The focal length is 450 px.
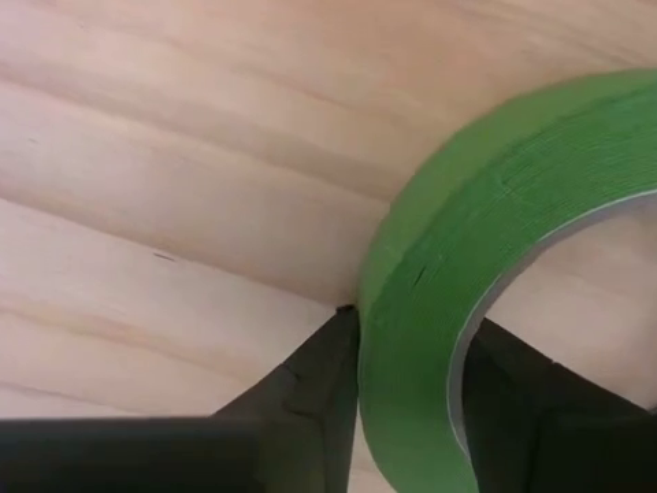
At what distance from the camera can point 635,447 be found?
42 mm

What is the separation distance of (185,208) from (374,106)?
0.157 ft

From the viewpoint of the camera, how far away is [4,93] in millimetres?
97

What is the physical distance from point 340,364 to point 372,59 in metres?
0.060

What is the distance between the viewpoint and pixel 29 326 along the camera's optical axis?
0.118 metres

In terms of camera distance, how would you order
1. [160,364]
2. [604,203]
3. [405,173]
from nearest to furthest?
[604,203], [405,173], [160,364]

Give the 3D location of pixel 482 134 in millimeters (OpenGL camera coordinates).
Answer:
(29, 21, -80)

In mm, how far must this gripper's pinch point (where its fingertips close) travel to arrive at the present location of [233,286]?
44

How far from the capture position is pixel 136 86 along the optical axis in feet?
0.310

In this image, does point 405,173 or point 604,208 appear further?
point 405,173

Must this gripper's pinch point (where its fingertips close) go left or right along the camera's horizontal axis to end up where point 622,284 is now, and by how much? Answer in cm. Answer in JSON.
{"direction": "right", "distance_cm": 5.3}

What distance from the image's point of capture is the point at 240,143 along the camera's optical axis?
9.7 centimetres

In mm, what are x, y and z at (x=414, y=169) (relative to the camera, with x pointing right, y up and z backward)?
(19, 17, -96)

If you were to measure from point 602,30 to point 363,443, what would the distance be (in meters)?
0.118

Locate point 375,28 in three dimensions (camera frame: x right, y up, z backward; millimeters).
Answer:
(9, 43, -87)

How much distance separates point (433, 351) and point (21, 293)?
0.100 metres

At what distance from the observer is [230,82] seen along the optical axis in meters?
0.093

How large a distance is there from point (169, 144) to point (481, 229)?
6.8 cm

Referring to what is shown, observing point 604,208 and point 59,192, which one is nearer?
point 604,208

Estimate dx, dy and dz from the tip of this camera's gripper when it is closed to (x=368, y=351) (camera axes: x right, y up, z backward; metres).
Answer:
(-0.012, 0.000, 0.025)

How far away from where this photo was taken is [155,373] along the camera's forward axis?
0.121 metres

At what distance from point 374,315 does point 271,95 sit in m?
0.050

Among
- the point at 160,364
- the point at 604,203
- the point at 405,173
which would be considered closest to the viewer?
the point at 604,203

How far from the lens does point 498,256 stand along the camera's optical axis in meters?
0.074

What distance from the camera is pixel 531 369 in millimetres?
69

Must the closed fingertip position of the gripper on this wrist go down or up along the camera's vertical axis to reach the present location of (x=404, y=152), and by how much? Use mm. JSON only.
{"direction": "up", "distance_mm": 40}

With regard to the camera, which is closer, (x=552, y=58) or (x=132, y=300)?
(x=552, y=58)
